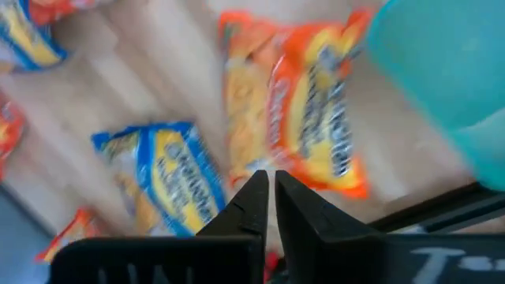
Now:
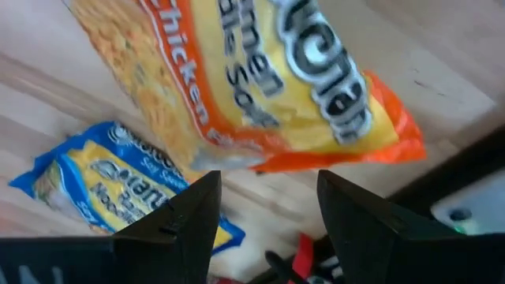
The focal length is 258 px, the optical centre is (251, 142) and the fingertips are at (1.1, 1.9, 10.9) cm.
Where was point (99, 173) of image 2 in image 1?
[168, 151]
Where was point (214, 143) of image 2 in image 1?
[272, 156]
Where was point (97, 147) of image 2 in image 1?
[179, 136]
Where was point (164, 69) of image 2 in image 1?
[262, 111]
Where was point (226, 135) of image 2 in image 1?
[283, 153]
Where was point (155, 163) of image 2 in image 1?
[204, 159]
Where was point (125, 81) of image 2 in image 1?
[234, 108]
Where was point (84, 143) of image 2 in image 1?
[173, 130]
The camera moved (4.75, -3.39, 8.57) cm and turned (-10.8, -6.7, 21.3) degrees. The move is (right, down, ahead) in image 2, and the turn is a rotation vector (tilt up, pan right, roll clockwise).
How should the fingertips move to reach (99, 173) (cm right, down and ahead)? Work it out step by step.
In image 1: (168, 151)
Lens distortion: small
With the camera's turn undone = (168, 151) rotated by (10.8, 6.7, -21.3) degrees = (199, 127)
Shift in x = 199 − 99 = 100 px
Pixels from centre = 199 − 251 = -52 px
Depth = (focal length × move right − pixels from centre × move ahead) ÷ shift = (258 × 4.75 − (-52) × 8.57) ÷ 100 = (1225.5 − (-445.64)) ÷ 100 = 1671.14 ÷ 100 = 16.7 cm
Right of the camera = (x − centre x) × depth ÷ focal length = (99 − 251) × 16.7 ÷ 258 = -9.8 cm
Down from the camera = (y − centre y) × depth ÷ focal length = (173 − 142) × 16.7 ÷ 258 = 2.0 cm
From the fingertips = (right, down, depth) − fingertips = (-9.8, 2.0, 16.7) − (1.1, 1.9, 10.9) = (-10.9, 0.1, 5.8) cm
Between the fingers? no
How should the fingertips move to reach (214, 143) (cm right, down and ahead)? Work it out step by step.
In image 1: (272, 156)
Lens distortion: small
With the camera's turn undone = (272, 156) rotated by (10.8, 6.7, -21.3) degrees = (297, 93)
Shift in x = 297 − 214 = 83 px
Pixels from centre = 297 − 251 = 46 px
Depth = (focal length × move right − pixels from centre × move ahead) ÷ shift = (258 × 4.75 − 46 × 8.57) ÷ 83 = (1225.5 − 394.22) ÷ 83 = 831.28 ÷ 83 = 10.0 cm
Right of the camera = (x − centre x) × depth ÷ focal length = (214 − 251) × 10.0 ÷ 258 = -1.4 cm
Down from the camera = (y − centre y) × depth ÷ focal length = (143 − 142) × 10.0 ÷ 258 = 0.0 cm
From the fingertips = (right, down, depth) − fingertips = (-1.4, 0.0, 10.0) − (1.1, 1.9, 10.9) = (-2.5, -1.9, -0.9) cm
Between the fingers? no
